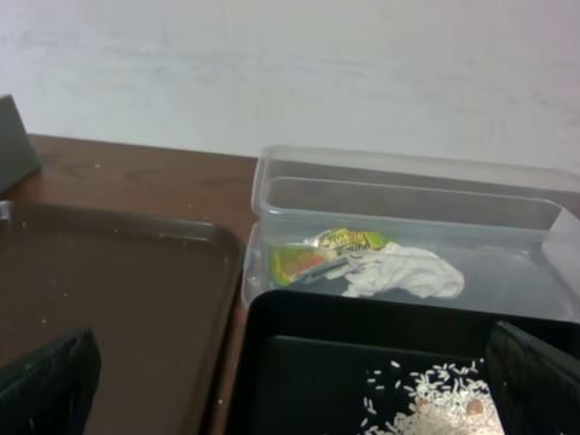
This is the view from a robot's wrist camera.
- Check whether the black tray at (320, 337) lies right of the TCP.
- Yes
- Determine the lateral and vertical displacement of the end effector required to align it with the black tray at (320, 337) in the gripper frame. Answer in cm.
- In the gripper's frame, pointing the fingers straight at the black tray at (320, 337) calls for a shift of 2.8 cm to the right and 14.6 cm down.
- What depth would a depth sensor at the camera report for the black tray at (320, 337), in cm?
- The black tray at (320, 337) sits about 31.2 cm away.
